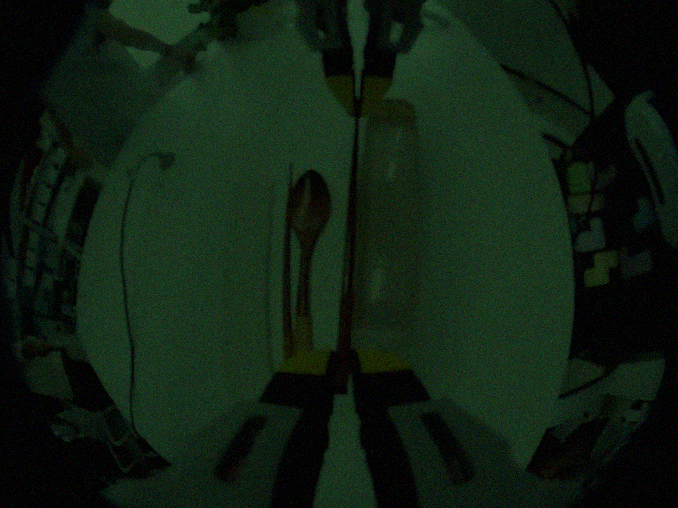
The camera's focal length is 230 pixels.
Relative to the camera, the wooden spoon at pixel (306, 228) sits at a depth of 0.19 m.
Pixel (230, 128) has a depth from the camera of 0.27 m.
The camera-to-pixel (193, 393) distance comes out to 0.17 m.
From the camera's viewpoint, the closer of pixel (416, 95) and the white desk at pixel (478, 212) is the white desk at pixel (478, 212).
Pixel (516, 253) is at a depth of 0.16 m.
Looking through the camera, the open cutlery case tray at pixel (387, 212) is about 0.19 m away.
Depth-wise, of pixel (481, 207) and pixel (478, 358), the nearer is pixel (478, 358).
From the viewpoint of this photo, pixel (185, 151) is 0.28 m away.
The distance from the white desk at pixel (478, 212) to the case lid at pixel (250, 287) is 0.23 m.
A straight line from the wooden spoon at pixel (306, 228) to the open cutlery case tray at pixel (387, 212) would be 0.07 m long.
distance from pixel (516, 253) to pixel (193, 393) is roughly 0.38 m
